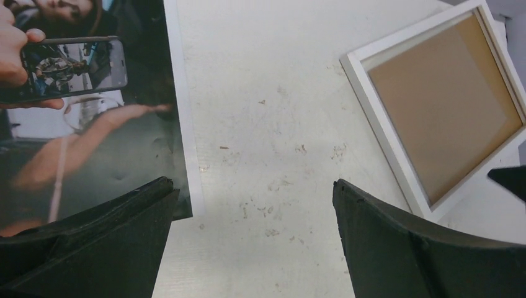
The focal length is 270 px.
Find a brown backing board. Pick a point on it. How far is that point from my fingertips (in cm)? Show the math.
Where the fingertips would meet: at (252, 183), depth ≈ 14.9 cm
Brown backing board: at (439, 84), depth ≈ 55.0 cm
Forward = object depth - fingertip depth = 55.0 - 14.9 = 40.1 cm
Right of the fingertips ≈ 37.4 cm
Down from the fingertips ≈ -15.8 cm
Distance = √(forward² + right² + down²) = √(40.1² + 37.4² + (-15.8)²) = 57.1 cm
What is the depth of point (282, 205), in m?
0.400
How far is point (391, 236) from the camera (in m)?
0.080
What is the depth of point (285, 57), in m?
0.429
